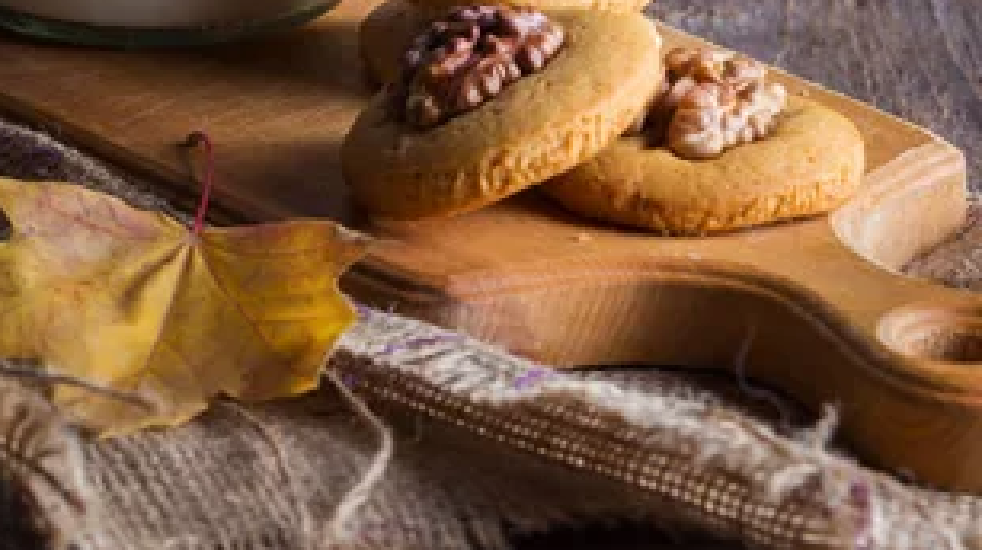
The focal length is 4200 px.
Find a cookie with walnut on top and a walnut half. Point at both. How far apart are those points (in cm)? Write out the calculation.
Cookie with walnut on top: pixel (718, 155), depth ~ 66.1 cm
Walnut half: pixel (471, 59), depth ~ 65.0 cm
Offset across the image ~ 4.2 cm
Depth offset = 66.1 - 65.0 = 1.1 cm
Distance = sqrt(offset across the image**2 + depth offset**2) = sqrt(4.2**2 + 1.1**2) = 4.3 cm
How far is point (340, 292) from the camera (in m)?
0.631
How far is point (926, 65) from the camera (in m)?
0.768
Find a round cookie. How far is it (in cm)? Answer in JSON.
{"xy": [506, 126], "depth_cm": 63.6}
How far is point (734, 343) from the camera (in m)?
0.647
